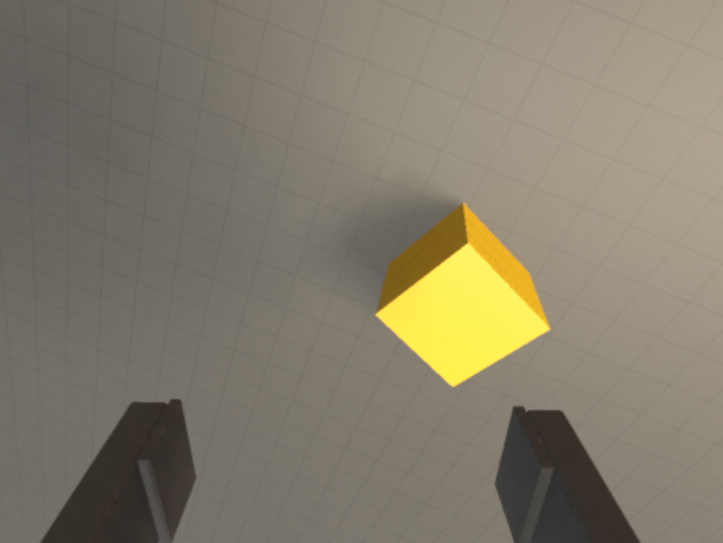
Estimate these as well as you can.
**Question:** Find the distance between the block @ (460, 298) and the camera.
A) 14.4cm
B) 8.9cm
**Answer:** A

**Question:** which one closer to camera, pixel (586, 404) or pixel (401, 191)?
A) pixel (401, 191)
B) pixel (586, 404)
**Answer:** A

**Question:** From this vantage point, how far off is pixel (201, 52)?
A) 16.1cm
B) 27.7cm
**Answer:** A

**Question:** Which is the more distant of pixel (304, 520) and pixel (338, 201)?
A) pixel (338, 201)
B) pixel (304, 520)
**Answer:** B

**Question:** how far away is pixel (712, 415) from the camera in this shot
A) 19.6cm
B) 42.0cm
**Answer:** A

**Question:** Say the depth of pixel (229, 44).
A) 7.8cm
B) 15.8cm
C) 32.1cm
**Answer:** B

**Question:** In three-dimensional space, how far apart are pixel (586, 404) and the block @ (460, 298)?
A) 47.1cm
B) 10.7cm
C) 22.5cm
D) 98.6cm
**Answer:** B

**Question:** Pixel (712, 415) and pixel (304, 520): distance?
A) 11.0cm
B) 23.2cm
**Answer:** B

